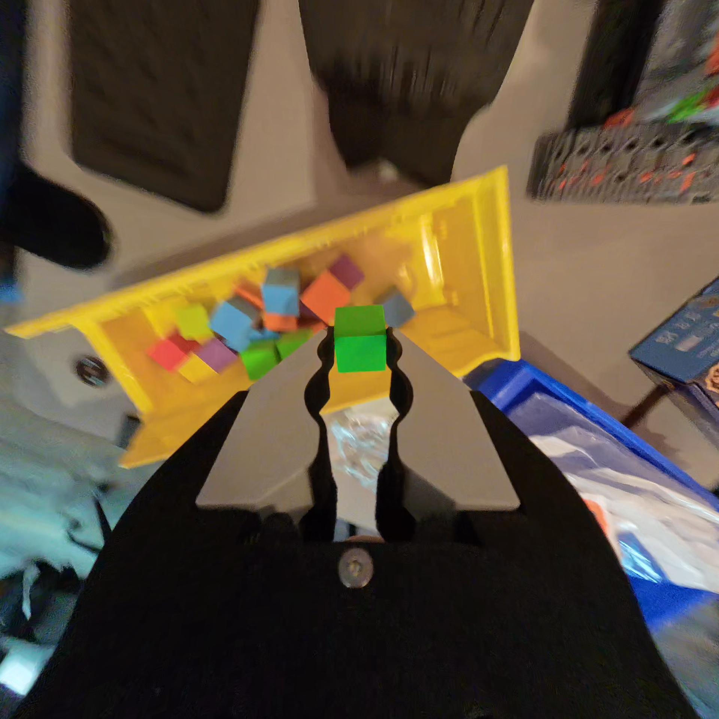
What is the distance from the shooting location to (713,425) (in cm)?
28.6

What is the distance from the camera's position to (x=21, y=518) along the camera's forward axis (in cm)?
180.0

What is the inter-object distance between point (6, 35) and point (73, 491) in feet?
7.54

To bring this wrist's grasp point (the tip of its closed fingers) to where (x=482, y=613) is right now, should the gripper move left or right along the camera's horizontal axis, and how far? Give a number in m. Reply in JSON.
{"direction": "right", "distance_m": 0.018}

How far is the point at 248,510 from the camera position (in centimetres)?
6.2

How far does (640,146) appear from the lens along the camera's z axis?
0.588 ft

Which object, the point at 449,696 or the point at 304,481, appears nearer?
the point at 449,696

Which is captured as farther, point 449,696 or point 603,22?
point 603,22

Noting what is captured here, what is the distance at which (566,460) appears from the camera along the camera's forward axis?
253mm

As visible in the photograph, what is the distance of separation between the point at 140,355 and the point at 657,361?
0.46 metres

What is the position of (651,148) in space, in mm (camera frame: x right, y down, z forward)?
(171, -124, 177)

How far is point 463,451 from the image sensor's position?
0.244 ft

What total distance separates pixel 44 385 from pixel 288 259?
27.8 cm

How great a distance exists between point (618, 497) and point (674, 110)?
243 millimetres

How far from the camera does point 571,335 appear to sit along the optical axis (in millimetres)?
292

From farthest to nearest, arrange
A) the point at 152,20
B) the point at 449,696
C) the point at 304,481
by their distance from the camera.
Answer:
the point at 152,20, the point at 304,481, the point at 449,696

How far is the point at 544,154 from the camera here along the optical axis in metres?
0.23

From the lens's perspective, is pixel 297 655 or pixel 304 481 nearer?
pixel 297 655

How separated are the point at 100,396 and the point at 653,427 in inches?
23.25

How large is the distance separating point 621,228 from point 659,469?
0.664ft

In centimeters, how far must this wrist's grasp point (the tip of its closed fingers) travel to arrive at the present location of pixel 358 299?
12.4

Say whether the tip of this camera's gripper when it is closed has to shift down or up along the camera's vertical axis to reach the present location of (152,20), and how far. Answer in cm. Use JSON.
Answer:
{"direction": "up", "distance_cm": 18.4}

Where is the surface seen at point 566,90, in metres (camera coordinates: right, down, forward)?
(0.147, -0.191, 0.214)

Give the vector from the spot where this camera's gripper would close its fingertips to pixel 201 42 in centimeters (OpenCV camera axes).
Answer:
(-9.7, -17.9, 3.2)

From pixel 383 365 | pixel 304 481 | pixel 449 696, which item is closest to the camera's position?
pixel 449 696

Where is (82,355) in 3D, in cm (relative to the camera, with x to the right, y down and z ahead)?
(-26.3, -0.3, 28.6)

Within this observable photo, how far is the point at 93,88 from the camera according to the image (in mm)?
187
